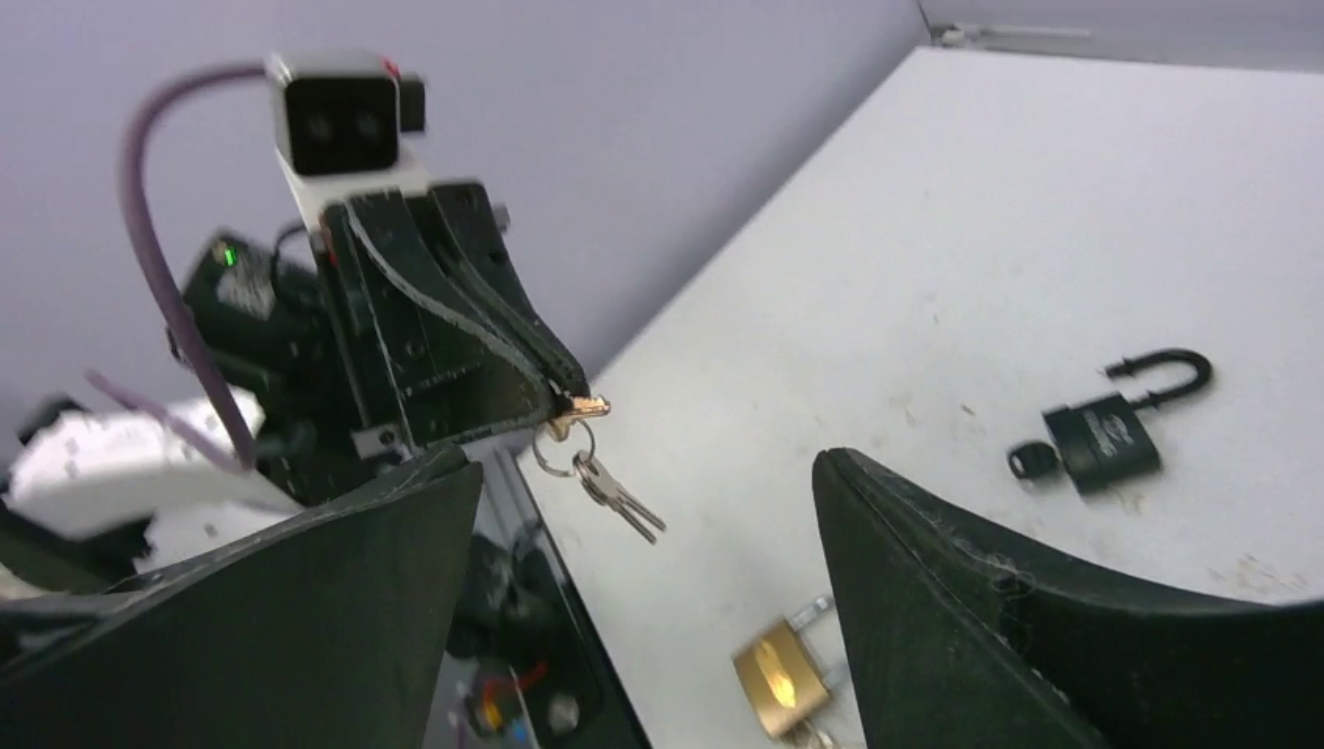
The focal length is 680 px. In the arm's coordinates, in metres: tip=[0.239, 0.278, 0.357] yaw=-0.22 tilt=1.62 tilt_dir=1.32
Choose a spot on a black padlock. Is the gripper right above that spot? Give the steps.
Black padlock: pixel (1101, 437)
Where the gripper would land: below the image
Offset right in the image ~ 0.103 m
Offset up in the image ~ 0.167 m
Image right, in the arm's axes = (cos(yaw), sin(yaw)) = (cos(-0.22), sin(-0.22)) = (0.976, -0.218)
Image up, in the arm's axes = (-sin(yaw), cos(yaw)) = (0.218, 0.976)
Move = offset right * image right + offset up * image up = 0.103 * (0.976, -0.218) + 0.167 * (0.218, 0.976) = (0.137, 0.141) m
Target = tip + move = (0.239, 0.278) + (0.137, 0.141) = (0.376, 0.419) m
Distance to move = sqrt(0.137**2 + 0.141**2) = 0.197 m
Lined up (within 0.02 m)? 0.197 >= 0.02, so no
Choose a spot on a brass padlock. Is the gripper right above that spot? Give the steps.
Brass padlock: pixel (787, 687)
Where the gripper would land: below the image
Offset right in the image ~ -0.135 m
Offset up in the image ~ 0.070 m
Image right, in the arm's axes = (cos(yaw), sin(yaw)) = (cos(-0.22), sin(-0.22)) = (0.976, -0.218)
Image up, in the arm's axes = (-sin(yaw), cos(yaw)) = (0.218, 0.976)
Move = offset right * image right + offset up * image up = -0.135 * (0.976, -0.218) + 0.070 * (0.218, 0.976) = (-0.117, 0.098) m
Target = tip + move = (0.239, 0.278) + (-0.117, 0.098) = (0.122, 0.376) m
Distance to move = sqrt((-0.117)**2 + 0.098**2) = 0.153 m
Lined up (within 0.02 m)? 0.153 >= 0.02, so no
